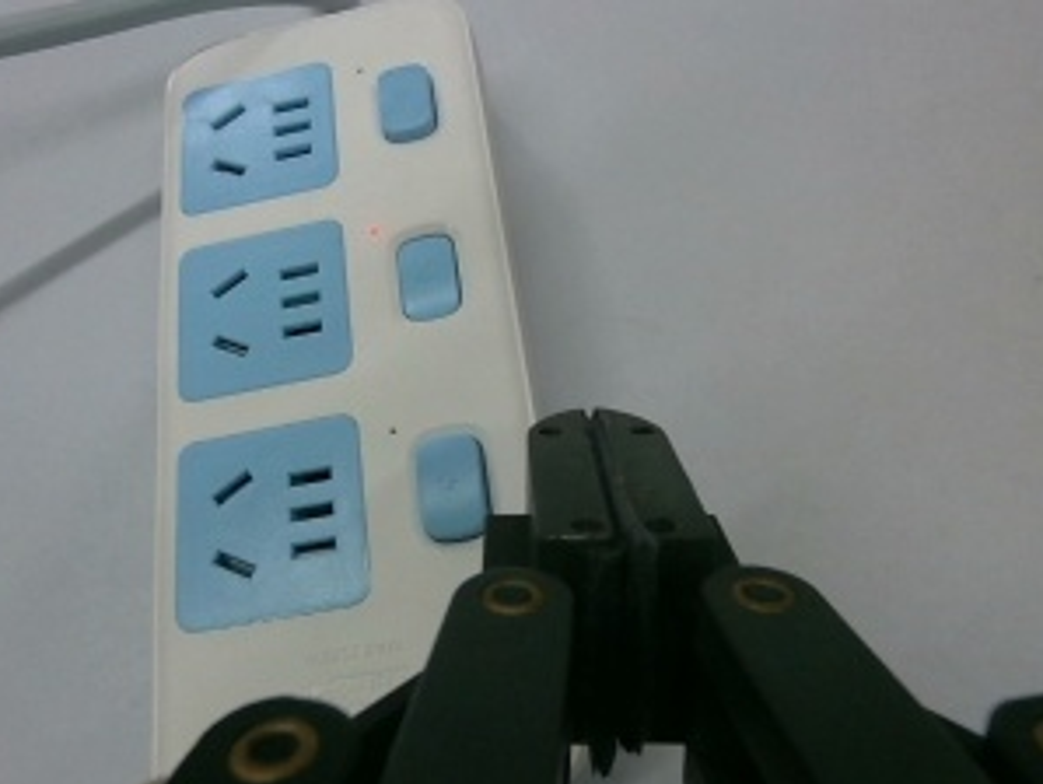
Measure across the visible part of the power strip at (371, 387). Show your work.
Physical span ≈ 7.1 cm
Edges: (162, 384), (529, 390)
Apparent span = √((529 - 162)² + (390 - 384)²) = 367 px
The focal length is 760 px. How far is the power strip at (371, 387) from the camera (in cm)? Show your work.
Distance from the camera = focal length × physical span / apparent span = 760 × 7.1 / 367 = 14.7 cm
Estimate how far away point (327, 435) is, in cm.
13.8
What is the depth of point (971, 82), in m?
0.183
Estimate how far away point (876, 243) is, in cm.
17.2
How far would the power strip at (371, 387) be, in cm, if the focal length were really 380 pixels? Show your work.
Distance from the camera = focal length × physical span / apparent span = 380 × 7.1 / 367 = 7.4 cm
